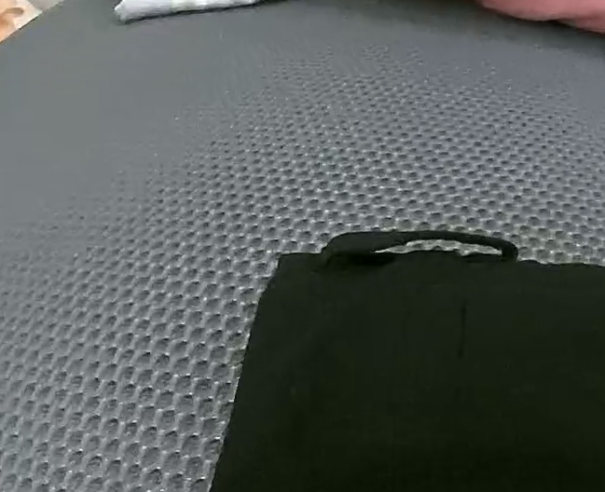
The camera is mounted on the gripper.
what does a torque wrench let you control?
It lets you control how tightly a bolt or nut is turned.
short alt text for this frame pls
Black fabric on a grey textured surface
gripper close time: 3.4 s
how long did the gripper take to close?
3.4 s
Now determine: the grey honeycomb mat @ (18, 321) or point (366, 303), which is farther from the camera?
the grey honeycomb mat @ (18, 321)
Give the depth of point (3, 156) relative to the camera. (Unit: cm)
24.2 centimetres
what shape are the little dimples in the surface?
They are small rounded cells, a bit like honeycomb.
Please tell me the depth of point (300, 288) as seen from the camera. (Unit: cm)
14.9 centimetres
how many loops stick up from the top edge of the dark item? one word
One
